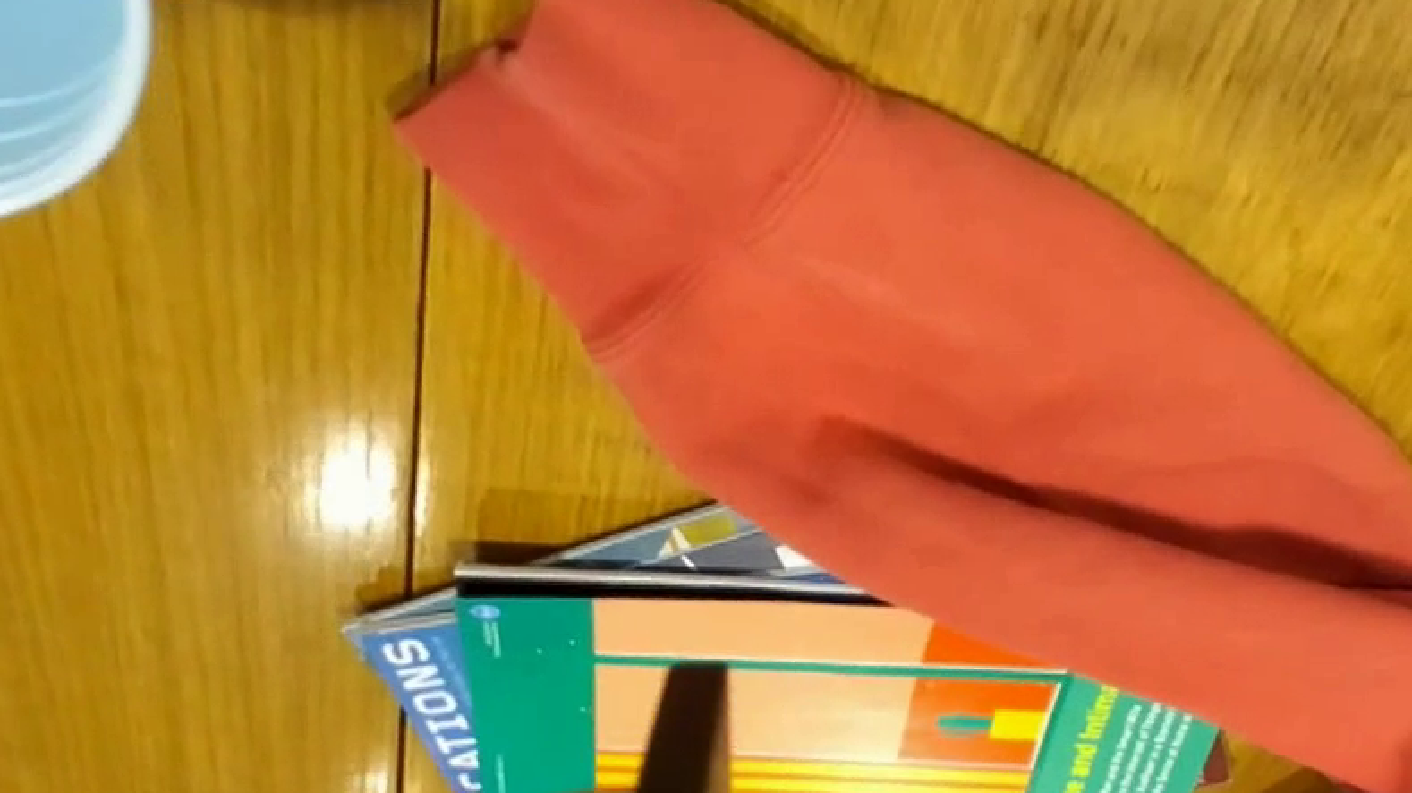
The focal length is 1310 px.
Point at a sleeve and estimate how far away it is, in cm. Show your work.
Location: (965, 328)
Edge pixels: (907, 603), (1136, 221)
Size in the image = √((1136 - 907)² + (603 - 221)²) = 445 px
Actual size ≈ 13.4 cm
Depth = focal length · actual size / size in the image = 1310 · 13.4 / 445 = 39.4 cm
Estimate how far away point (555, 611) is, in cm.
43.0
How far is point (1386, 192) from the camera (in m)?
0.36
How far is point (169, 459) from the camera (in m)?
0.40
